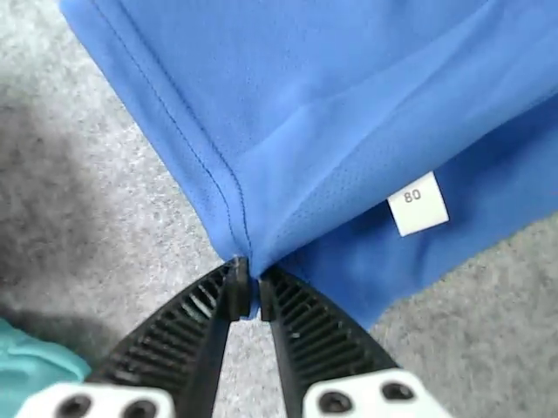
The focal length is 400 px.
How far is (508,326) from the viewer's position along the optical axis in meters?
0.14

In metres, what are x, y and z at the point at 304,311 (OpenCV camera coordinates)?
(0.009, 0.027, 0.103)

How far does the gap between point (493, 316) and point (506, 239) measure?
0.094 feet

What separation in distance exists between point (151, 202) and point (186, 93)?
0.04 meters

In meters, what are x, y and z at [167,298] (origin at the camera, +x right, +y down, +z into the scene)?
(-0.040, 0.037, 0.157)

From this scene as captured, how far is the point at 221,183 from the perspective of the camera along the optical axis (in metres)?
0.14

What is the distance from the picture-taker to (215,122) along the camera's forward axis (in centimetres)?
13.7

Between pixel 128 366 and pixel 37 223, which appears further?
pixel 37 223

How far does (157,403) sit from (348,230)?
0.279 ft

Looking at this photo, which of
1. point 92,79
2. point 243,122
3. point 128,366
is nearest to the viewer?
point 128,366

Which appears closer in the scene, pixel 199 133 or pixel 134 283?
pixel 199 133

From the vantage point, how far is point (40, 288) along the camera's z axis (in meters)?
0.16

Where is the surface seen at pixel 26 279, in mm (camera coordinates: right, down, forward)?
(-100, 31, 163)

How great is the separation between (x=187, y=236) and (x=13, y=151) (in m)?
0.08

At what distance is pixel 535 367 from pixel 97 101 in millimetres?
193

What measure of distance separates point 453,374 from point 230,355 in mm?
84

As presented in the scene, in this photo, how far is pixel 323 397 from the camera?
2.87 inches

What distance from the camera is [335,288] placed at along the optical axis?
137 mm

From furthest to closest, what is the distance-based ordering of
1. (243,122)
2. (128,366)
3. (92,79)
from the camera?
(92,79) > (243,122) > (128,366)

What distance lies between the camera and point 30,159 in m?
0.16

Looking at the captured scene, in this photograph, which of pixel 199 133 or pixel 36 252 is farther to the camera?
pixel 36 252

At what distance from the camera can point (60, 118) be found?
0.521ft

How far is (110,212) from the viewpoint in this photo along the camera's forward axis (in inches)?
6.24
